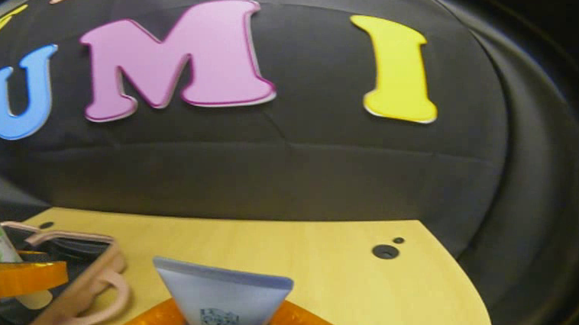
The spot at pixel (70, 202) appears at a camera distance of 42.4 centimeters.
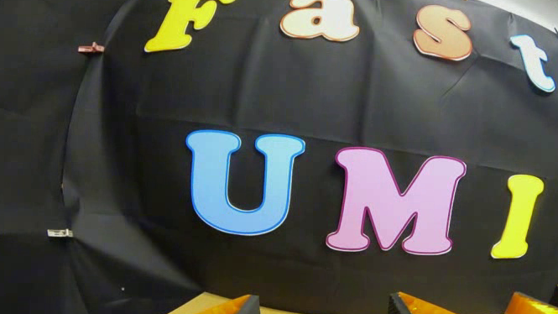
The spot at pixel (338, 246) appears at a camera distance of 65.9 centimeters.
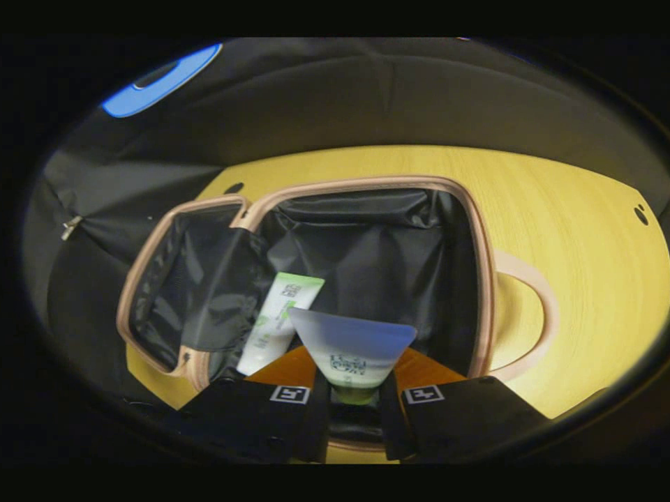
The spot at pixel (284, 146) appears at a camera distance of 39.5 centimeters.
